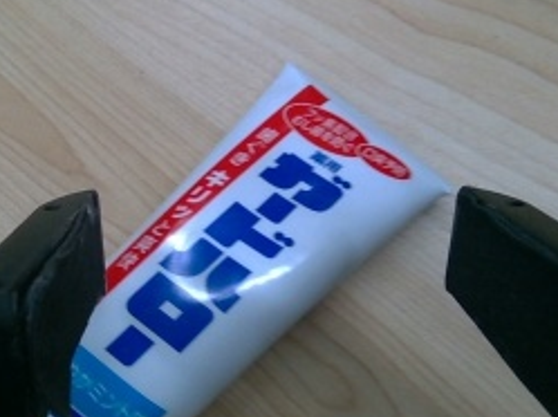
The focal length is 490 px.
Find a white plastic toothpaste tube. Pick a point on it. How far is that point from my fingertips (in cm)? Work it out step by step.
Where the fingertips would meet: at (273, 209), depth ≈ 11.2 cm
White plastic toothpaste tube: at (265, 283), depth ≈ 12.4 cm
Ahead = object depth - fingertip depth = 12.4 - 11.2 = 1.2 cm
Right of the fingertips ≈ -0.1 cm
Down from the fingertips ≈ 1.9 cm
Distance = √(ahead² + right² + down²) = √(1.2² + (-0.1)² + 1.9²) = 2.2 cm
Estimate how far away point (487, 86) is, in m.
0.157
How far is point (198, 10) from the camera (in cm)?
17.3
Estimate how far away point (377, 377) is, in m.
0.134
